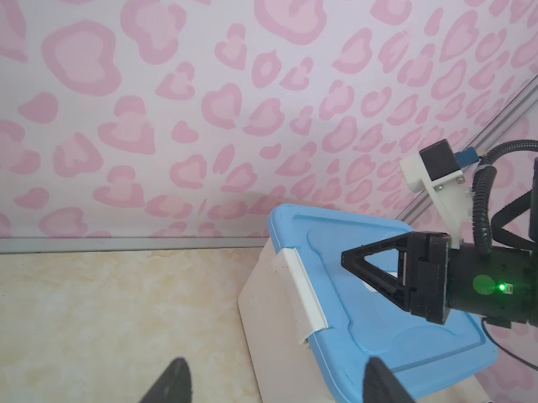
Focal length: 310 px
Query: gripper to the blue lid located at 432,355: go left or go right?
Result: right
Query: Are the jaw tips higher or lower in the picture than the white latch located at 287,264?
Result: lower
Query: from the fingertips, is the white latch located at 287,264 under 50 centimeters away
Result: yes
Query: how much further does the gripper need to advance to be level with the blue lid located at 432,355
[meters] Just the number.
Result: 0.19
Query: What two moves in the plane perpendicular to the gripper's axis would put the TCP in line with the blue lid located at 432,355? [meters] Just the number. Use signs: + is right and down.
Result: 0.19, 0.24
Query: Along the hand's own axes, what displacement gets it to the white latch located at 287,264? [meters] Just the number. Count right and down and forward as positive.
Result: 0.02, 0.14, 0.23
